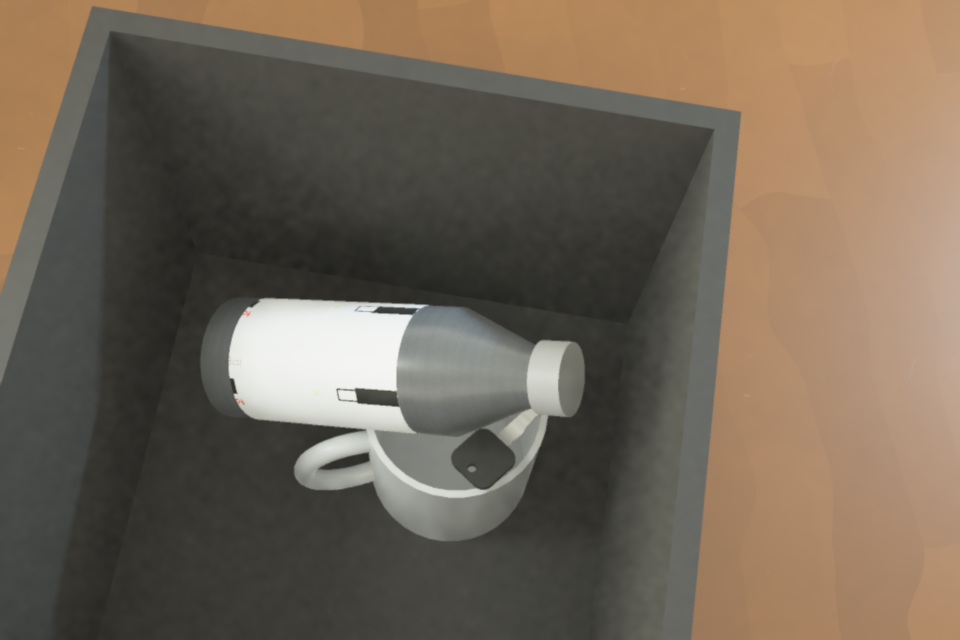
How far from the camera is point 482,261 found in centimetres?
65.2

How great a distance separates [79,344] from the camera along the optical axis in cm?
52.6

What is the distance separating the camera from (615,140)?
517 millimetres

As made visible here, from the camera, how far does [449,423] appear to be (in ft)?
1.681

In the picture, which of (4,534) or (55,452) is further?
(55,452)

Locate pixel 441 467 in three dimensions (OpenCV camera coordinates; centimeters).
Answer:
(-2.0, 7.7, 66.2)

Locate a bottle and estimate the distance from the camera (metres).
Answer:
[381, 366], 0.513 metres

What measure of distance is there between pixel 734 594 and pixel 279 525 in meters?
0.236

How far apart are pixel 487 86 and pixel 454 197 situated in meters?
0.097

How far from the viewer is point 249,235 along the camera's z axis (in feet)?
2.192

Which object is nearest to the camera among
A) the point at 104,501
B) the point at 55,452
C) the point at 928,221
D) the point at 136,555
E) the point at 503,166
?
the point at 55,452

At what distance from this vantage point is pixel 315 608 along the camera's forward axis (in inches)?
25.10

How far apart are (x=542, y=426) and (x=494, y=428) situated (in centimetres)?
10.1

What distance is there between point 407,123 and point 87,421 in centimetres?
19.0

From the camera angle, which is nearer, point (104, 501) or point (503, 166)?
point (503, 166)

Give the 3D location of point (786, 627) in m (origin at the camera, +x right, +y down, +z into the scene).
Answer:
(0.156, 0.157, 0.649)

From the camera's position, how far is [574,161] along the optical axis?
53.9 cm

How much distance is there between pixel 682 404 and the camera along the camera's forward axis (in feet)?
1.524
